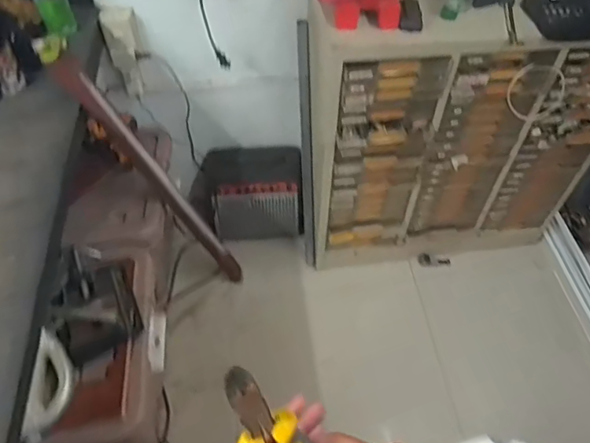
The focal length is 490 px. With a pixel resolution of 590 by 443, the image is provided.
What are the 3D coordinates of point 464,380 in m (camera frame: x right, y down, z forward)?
(0.500, 0.460, 1.431)

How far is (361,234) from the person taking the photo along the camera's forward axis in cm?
146.6

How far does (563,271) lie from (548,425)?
49.1cm

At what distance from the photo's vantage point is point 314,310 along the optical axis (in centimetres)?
161.0

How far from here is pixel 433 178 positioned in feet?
4.30

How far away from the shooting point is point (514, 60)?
1034mm

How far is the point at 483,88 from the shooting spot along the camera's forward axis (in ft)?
3.43

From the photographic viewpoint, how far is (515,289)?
1.58 m

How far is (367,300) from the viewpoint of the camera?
1.68 metres

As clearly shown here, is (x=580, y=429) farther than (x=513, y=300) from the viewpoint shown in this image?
No

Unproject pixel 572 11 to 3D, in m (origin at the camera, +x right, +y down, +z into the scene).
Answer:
(0.598, -0.452, 0.969)

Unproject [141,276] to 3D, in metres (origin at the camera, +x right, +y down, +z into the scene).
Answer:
(-0.344, 0.121, 1.158)

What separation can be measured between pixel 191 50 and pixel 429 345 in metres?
1.12

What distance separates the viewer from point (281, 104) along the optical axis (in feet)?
4.74

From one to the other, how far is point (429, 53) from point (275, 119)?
2.058 feet

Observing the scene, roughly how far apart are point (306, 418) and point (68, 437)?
2.316ft

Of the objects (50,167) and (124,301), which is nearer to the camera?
(50,167)

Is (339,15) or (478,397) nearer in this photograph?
(339,15)

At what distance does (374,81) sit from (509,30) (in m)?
0.31

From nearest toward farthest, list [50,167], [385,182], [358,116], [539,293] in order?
[50,167]
[358,116]
[385,182]
[539,293]

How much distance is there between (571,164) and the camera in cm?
132.4

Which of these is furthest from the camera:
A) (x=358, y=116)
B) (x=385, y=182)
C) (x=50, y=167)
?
(x=385, y=182)

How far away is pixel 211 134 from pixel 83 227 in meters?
0.49
